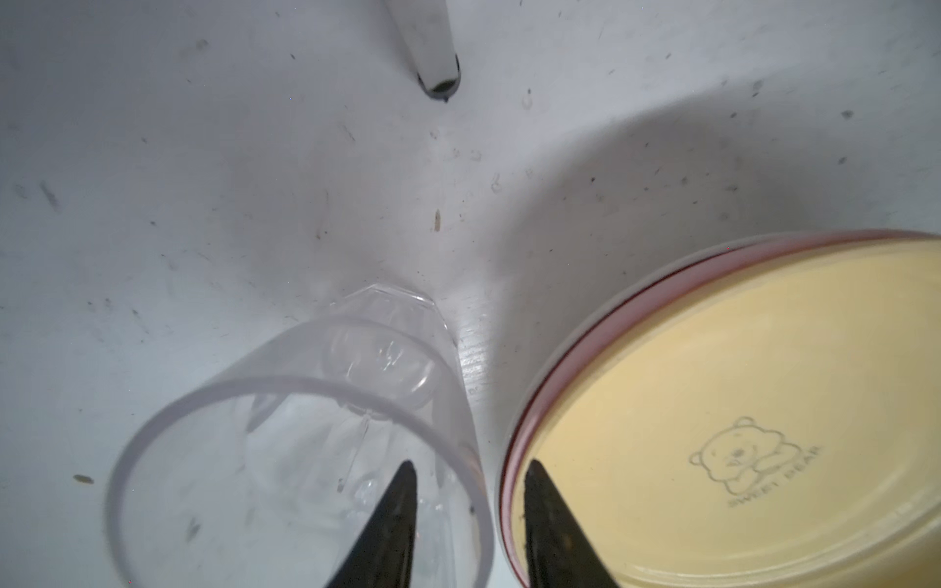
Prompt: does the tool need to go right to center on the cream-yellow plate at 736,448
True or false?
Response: true

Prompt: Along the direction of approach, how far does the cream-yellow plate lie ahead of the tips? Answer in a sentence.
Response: Only counting the approach direction, the cream-yellow plate is forward of the fingertip plane by 3.3cm.

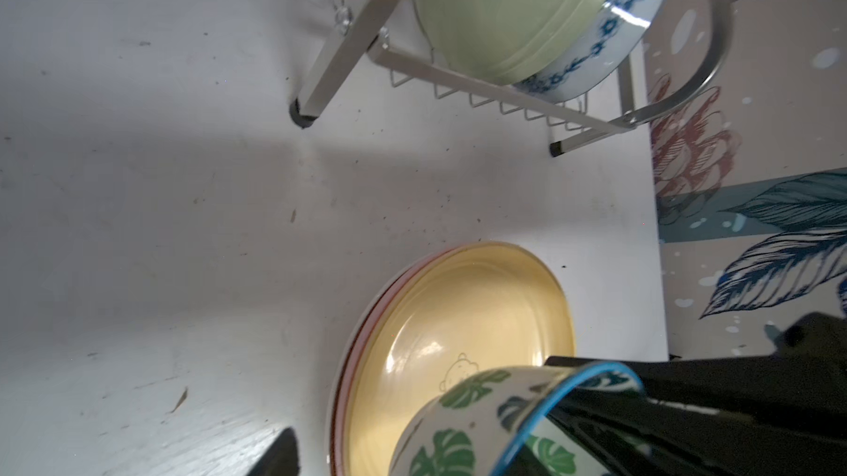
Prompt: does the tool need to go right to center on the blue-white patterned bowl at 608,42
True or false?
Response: true

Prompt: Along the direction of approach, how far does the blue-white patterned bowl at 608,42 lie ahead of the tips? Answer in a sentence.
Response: Only counting the approach direction, the blue-white patterned bowl at 608,42 is forward of the fingertip plane by 15.4cm.

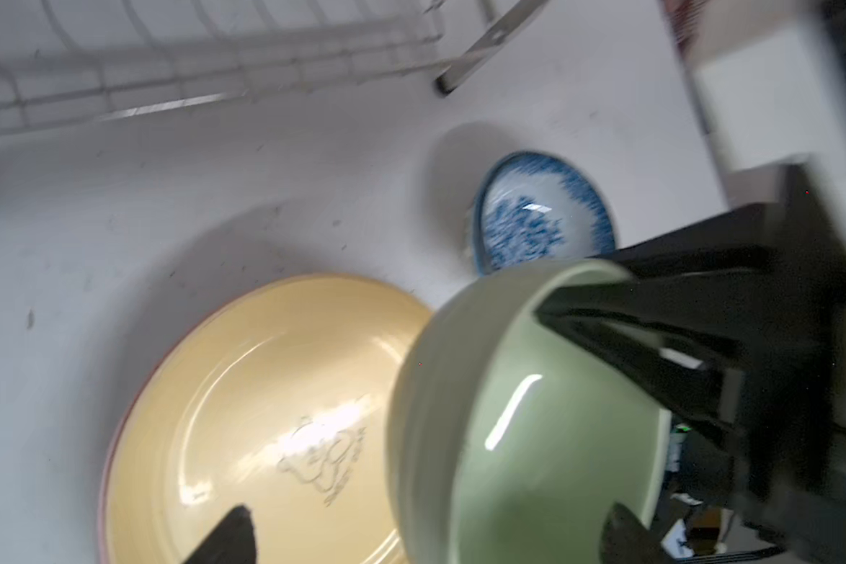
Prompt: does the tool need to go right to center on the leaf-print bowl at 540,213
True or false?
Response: true

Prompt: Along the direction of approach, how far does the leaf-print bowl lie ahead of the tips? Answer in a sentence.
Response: Only counting the approach direction, the leaf-print bowl is forward of the fingertip plane by 30.4cm.

